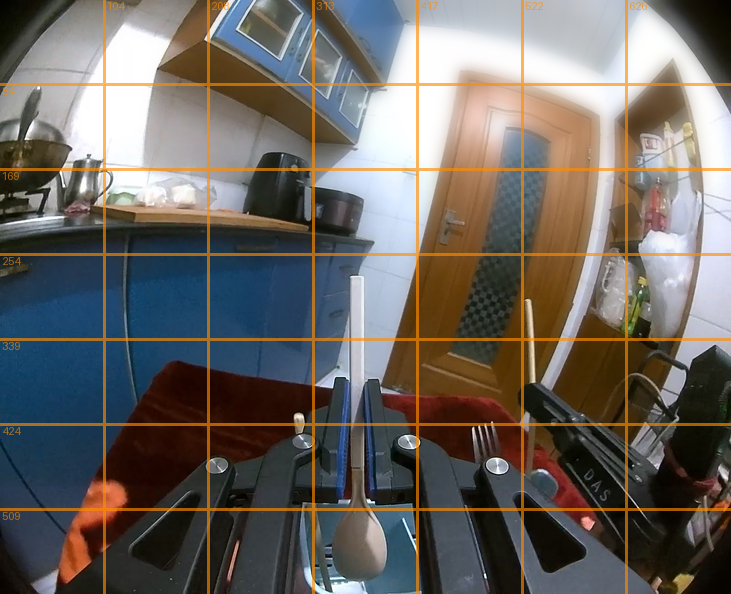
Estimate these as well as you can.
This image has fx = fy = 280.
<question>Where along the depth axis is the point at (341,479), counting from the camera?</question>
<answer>It's about 0.07 m away.</answer>
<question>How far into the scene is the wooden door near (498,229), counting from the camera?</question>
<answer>Its depth is about 1.26 m.</answer>
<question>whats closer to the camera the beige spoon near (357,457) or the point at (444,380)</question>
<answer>The closer one is the beige spoon near (357,457).</answer>
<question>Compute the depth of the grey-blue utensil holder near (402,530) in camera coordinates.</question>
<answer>Somewhere near 0.14 m.</answer>
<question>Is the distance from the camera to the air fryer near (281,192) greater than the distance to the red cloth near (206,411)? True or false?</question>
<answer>True</answer>
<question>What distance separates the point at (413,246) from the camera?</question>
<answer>Somewhere near 1.43 m.</answer>
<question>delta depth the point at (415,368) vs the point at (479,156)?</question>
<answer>Looks like 0.34 m.</answer>
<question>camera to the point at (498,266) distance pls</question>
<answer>That's 1.30 m.</answer>
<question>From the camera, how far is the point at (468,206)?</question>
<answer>I'd say 1.29 m.</answer>
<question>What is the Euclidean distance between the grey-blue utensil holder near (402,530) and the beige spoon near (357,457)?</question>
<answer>It comes to 0.08 m.</answer>
